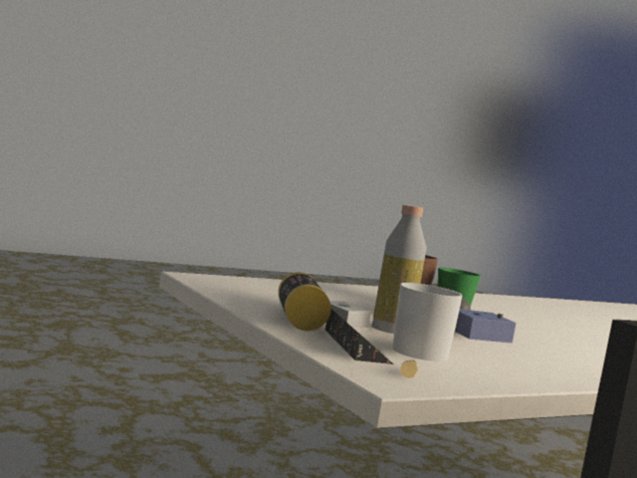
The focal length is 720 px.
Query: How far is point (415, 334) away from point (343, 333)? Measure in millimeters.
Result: 89 mm
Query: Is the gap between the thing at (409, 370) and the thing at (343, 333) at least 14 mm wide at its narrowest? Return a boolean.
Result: true
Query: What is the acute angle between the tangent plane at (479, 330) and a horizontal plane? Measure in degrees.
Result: 90 degrees
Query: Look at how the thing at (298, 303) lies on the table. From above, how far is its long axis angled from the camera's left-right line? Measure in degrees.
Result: 82 degrees
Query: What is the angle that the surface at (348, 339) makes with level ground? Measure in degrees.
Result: 90 degrees
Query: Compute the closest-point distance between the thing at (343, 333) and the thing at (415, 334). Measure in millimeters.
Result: 24 mm
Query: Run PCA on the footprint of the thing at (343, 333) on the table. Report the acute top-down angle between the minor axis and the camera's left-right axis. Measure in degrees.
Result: 14 degrees
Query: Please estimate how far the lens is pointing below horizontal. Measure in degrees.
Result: 5 degrees
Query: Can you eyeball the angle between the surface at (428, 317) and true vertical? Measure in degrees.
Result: 2 degrees
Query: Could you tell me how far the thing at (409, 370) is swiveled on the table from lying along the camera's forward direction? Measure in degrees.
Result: 15 degrees
